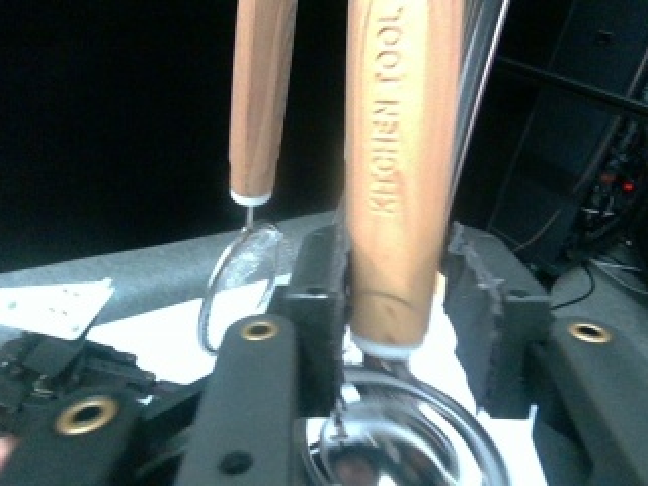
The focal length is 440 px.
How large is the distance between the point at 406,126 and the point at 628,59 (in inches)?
57.19

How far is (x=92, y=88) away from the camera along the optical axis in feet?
3.028

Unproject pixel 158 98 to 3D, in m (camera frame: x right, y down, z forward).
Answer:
(-0.362, -0.320, 0.995)

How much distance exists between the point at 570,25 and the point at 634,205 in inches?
32.15

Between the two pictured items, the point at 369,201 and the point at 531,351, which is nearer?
the point at 531,351

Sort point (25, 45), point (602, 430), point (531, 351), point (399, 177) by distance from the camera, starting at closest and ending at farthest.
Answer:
1. point (602, 430)
2. point (531, 351)
3. point (399, 177)
4. point (25, 45)

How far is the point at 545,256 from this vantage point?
1536 millimetres

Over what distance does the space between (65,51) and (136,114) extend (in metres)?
0.170

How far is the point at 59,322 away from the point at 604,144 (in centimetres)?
145.8

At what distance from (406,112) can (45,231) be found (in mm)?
1138

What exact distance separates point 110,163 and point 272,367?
108.3 cm

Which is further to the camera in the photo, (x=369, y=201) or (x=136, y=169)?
(x=136, y=169)

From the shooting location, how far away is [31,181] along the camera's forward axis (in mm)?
958

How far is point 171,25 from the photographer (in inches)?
36.43

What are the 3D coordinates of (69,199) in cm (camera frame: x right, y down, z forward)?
(-56.4, -9.7, 101.7)

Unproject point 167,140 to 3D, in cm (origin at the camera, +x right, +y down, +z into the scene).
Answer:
(-36.4, -23.9, 105.3)

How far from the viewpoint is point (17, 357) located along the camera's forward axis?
299mm

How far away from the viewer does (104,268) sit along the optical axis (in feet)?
4.806

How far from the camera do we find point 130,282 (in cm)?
142.3

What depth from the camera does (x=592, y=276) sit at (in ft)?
5.627

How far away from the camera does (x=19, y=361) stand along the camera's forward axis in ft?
0.978

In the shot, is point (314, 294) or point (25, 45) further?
point (25, 45)

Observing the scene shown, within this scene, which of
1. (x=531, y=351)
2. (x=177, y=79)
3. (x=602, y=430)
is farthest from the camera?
(x=177, y=79)
